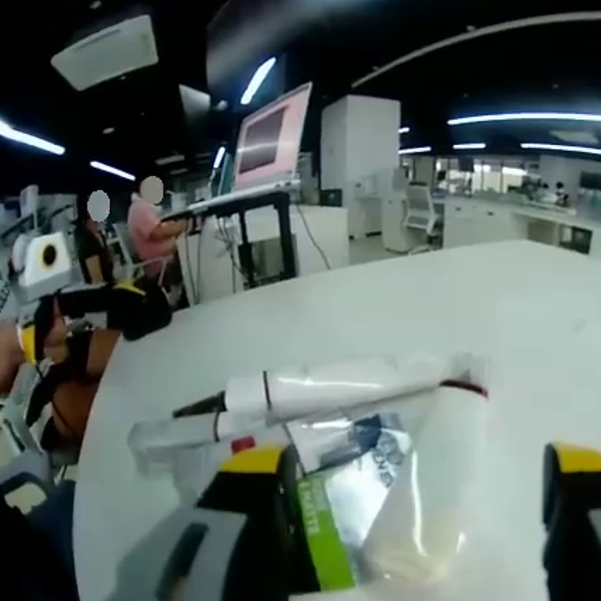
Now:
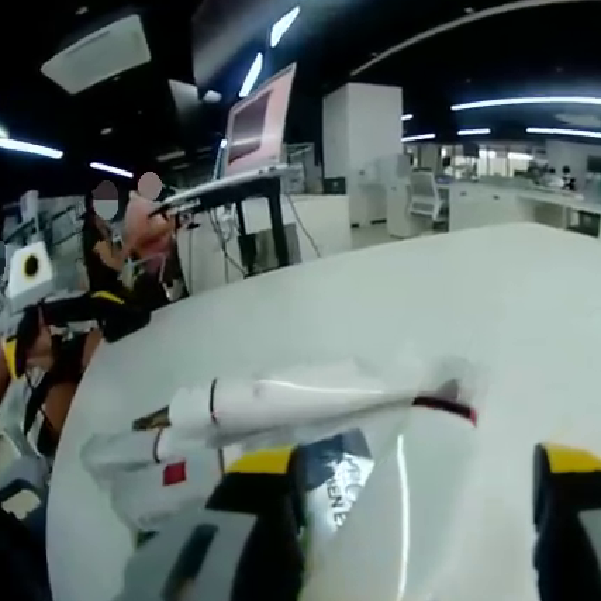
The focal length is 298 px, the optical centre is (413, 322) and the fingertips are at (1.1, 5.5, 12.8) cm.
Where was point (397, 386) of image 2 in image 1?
[422, 378]
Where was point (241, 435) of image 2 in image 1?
[292, 417]
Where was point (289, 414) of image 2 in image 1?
[335, 398]
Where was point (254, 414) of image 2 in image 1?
[306, 398]
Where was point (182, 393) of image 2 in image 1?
[235, 380]
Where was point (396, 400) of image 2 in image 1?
[423, 388]
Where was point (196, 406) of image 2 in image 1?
[252, 391]
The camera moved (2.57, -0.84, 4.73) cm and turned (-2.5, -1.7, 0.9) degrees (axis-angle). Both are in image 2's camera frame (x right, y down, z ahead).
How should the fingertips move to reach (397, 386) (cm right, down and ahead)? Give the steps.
Same point in image 1: (422, 378)
Lens distortion: small
With the camera's turn undone = (422, 378) rotated by (2.5, 1.7, -0.9) degrees = (432, 364)
Shift in x = 432 - 397 = 35 px
Pixels from centre = 432 - 413 = 19 px
Depth = (focal length * move right - pixels from centre * move ahead) / shift = (298 * 2.57 - 19 * 4.73) / 35 = (765.86 - 89.87) / 35 = 675.99 / 35 = 19.3 cm
Right of the camera = (x - centre x) * depth / focal length = (397 - 413) * 19.3 / 298 = -1.0 cm
Down from the camera = (y - centre y) * depth / focal length = (386 - 322) * 19.3 / 298 = 4.1 cm
Offset = (right, down, depth) - fingertips = (-1.0, 4.1, 19.3) - (1.1, 5.5, 12.8) = (-2.1, -1.4, 6.5) cm
If I closed now, would that point be between the fingertips? no
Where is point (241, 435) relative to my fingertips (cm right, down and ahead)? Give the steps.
Same point in image 1: (292, 417)
Lens distortion: too large to triangulate
Estimated depth ~ 15.3 cm
Right of the camera ~ -10.7 cm
Down from the camera ~ 7.0 cm
Offset = (right, down, depth) - fingertips = (-10.7, 7.0, 15.3) - (1.1, 5.5, 12.8) = (-11.8, 1.5, 2.5) cm
If I closed now, would that point be between the fingertips? no
